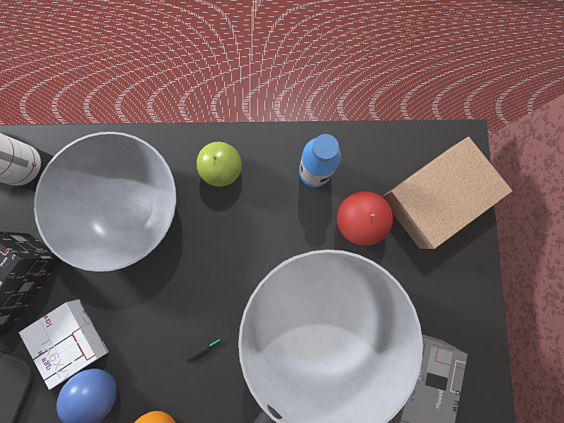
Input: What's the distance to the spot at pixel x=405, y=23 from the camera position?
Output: 1.547 m
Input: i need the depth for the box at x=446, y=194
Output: 0.434 m
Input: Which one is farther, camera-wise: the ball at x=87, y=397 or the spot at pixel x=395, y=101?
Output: the spot at pixel x=395, y=101
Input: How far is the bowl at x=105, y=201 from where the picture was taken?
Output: 0.477 m
